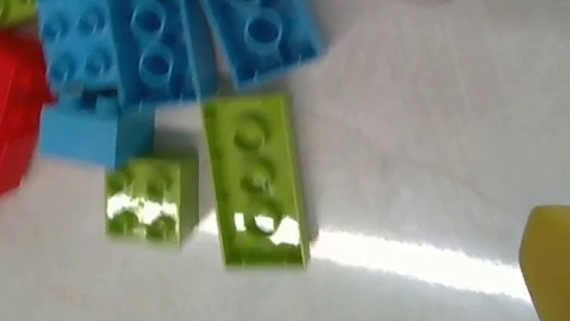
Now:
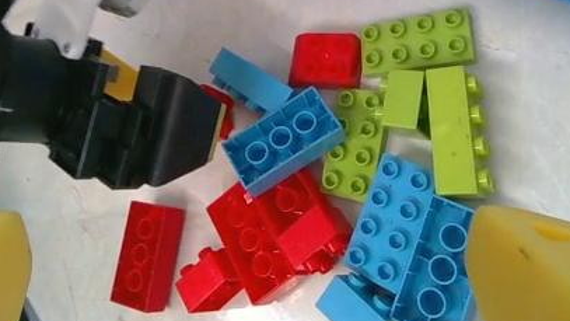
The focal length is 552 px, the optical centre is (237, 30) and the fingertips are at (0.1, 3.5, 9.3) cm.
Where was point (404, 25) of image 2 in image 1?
out of view
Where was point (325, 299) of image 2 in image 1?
[46, 140]
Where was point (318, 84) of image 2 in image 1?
out of view
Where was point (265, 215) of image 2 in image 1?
out of view
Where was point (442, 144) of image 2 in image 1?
out of view
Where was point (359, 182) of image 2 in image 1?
out of view
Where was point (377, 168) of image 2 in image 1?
out of view
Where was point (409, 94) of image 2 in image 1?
out of view
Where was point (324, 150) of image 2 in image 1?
out of view
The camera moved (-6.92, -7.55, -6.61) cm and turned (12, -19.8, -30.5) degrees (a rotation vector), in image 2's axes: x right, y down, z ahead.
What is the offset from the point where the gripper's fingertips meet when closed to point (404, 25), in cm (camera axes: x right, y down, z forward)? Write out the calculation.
Match in image 1: out of view, so can't triangulate
Estimated depth ~ 32.4 cm
Right of the camera = (x - centre x) * depth / focal length = (404 - 237) * 32.4 / 552 = 9.8 cm
Down from the camera = (y - centre y) * depth / focal length = (25 - 30) * 32.4 / 552 = -0.3 cm
From the fingertips = (right, down, depth) - fingertips = (9.8, -0.3, 32.4) - (0.1, 3.5, 9.3) = (9.7, -3.8, 23.1) cm
Would the fingertips close on that exact spot? no
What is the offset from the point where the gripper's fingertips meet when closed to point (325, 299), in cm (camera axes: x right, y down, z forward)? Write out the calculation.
Match in image 1: (46, 140)
Lens distortion: small
Without the rotation = (46, 140) rotated by (-12, 19.8, 30.5) degrees = (174, 186)
Disparity in x = 174 - 325 = -151 px
Pixels from centre = 174 - 237 = -63 px
Depth = (focal length * move right - pixels from centre * move ahead) / disparity = (552 * (-6.92) - (-63) * (-6.61)) / (-151) = (-3819.84 - 416.43) / (-151) = -4236.27 / (-151) = 28.1 cm
Right of the camera = (x - centre x) * depth / focal length = (325 - 237) * 28.1 / 552 = 4.5 cm
Down from the camera = (y - centre y) * depth / focal length = (299 - 30) * 28.1 / 552 = 13.7 cm
From the fingertips = (right, down, depth) - fingertips = (4.5, 13.7, 28.1) - (0.1, 3.5, 9.3) = (4.4, 10.2, 18.8) cm
Would the fingertips close on that exact spot? no
